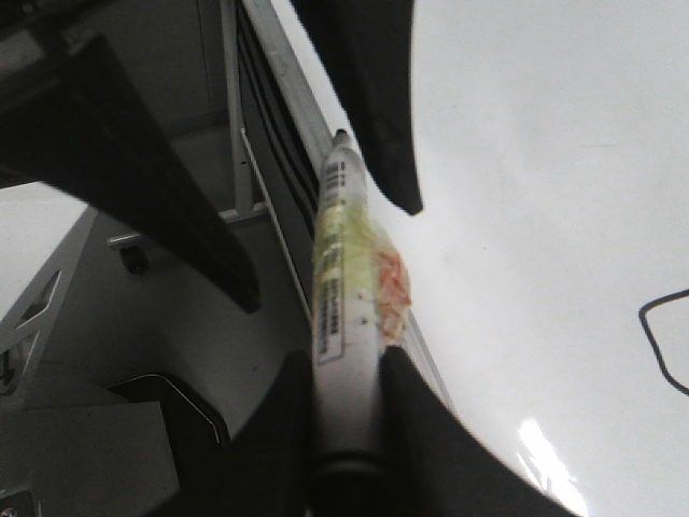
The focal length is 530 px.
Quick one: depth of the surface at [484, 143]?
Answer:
0.288 metres from the camera.
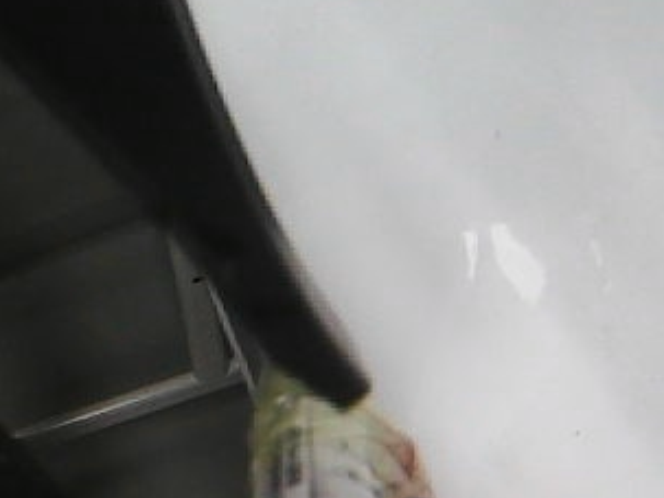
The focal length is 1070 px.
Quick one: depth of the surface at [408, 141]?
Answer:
0.303 metres from the camera.
